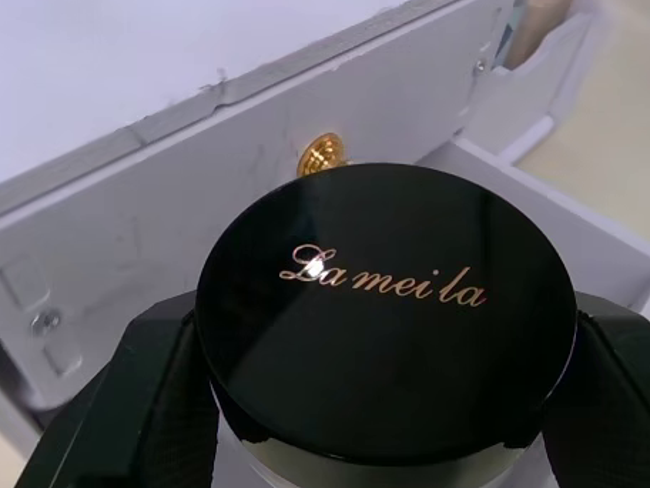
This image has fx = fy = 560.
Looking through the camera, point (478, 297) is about 0.077 meters away.
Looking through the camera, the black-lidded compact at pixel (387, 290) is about 0.078 meters away.
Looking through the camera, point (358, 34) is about 0.120 meters away.
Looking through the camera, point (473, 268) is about 0.080 meters away.
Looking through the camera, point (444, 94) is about 0.167 meters away.
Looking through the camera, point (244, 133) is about 0.108 meters away.
